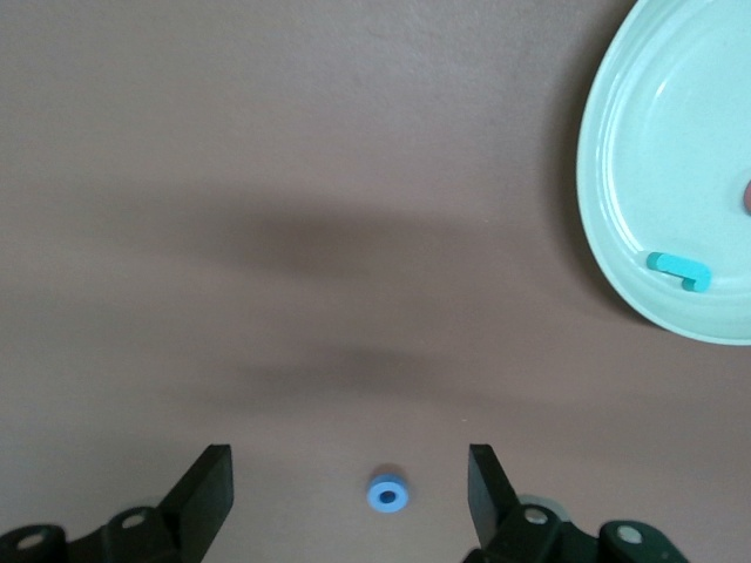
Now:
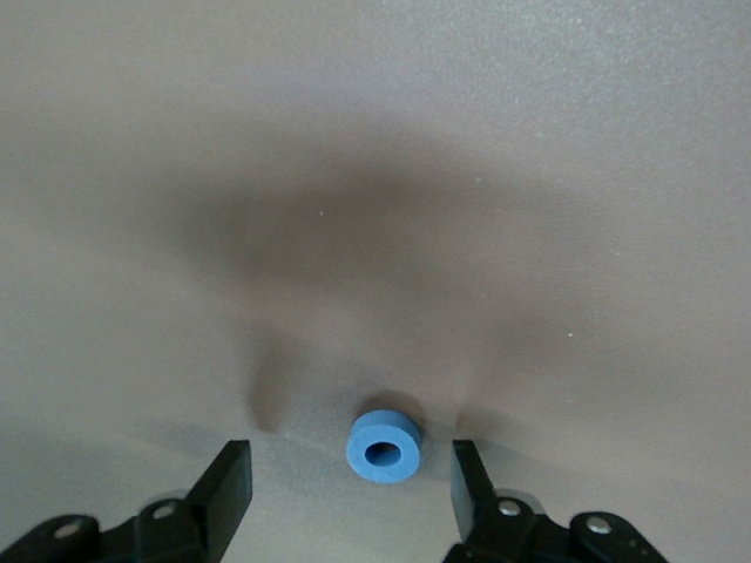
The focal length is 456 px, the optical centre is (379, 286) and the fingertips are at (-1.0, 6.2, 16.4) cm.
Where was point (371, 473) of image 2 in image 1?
[381, 508]
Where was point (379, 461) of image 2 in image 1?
[386, 501]
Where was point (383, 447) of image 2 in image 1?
[387, 493]
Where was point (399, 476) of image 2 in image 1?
[397, 508]
